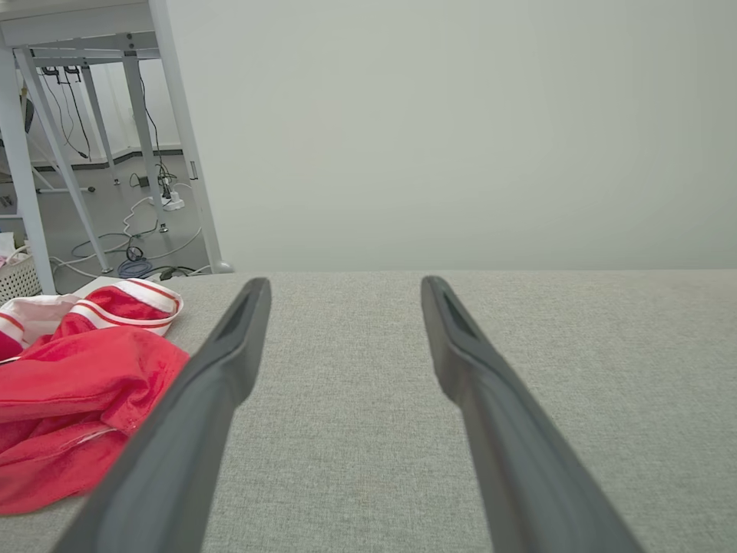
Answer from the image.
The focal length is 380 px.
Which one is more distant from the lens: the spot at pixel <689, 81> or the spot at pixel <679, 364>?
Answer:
the spot at pixel <689, 81>
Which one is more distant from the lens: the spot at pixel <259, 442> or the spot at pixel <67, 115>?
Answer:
the spot at pixel <67, 115>
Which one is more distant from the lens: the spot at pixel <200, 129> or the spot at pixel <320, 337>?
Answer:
the spot at pixel <200, 129>
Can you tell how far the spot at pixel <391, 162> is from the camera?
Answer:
25.4 inches
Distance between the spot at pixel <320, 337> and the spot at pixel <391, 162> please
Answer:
15.5 inches
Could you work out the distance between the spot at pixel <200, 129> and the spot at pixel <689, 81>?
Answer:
30.4 inches
